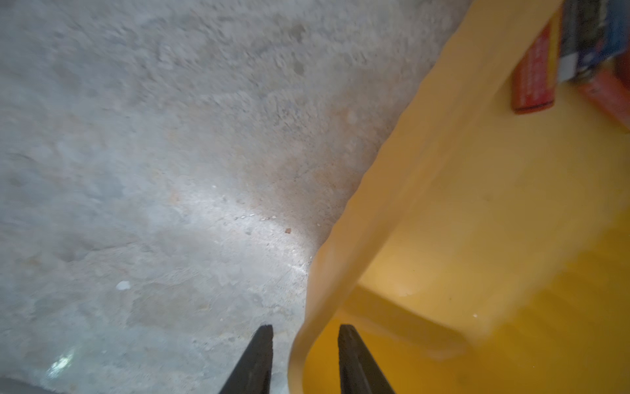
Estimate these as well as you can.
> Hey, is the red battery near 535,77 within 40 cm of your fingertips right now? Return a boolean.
true
